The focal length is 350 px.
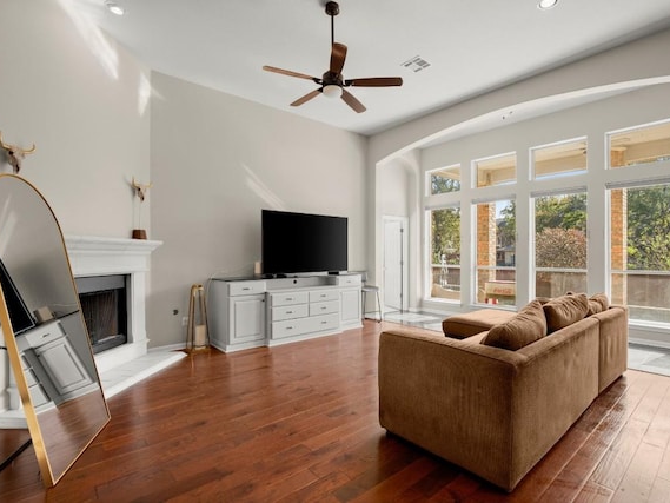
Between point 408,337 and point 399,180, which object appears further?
point 399,180

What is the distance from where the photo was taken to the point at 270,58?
399cm

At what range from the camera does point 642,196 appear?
15.4 ft

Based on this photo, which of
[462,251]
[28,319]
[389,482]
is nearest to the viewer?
[389,482]

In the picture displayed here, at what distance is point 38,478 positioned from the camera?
1.94 m

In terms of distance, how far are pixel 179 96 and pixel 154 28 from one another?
104 cm

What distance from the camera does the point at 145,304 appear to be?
4.22m

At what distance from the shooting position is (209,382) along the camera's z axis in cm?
335

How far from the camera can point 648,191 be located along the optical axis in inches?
183

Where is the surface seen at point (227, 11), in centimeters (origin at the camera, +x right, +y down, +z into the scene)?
(-96, -216, 322)

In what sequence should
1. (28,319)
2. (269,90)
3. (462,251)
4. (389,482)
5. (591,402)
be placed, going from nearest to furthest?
1. (389,482)
2. (28,319)
3. (591,402)
4. (269,90)
5. (462,251)

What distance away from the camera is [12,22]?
2.77 metres

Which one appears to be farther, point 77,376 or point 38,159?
point 38,159

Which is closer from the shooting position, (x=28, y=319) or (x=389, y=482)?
(x=389, y=482)

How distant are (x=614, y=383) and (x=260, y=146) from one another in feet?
16.6

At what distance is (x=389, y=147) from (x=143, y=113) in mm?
3761

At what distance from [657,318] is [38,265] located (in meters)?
6.74

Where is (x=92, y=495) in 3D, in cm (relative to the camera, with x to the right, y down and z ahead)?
(-120, 121, 179)

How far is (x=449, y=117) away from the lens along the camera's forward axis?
5.18 metres

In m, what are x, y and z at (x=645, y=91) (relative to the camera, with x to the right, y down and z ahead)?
(4.17, -2.14, 4.58)

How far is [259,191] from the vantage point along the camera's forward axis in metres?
5.26

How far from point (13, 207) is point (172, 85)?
276cm

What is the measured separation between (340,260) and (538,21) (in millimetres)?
3809
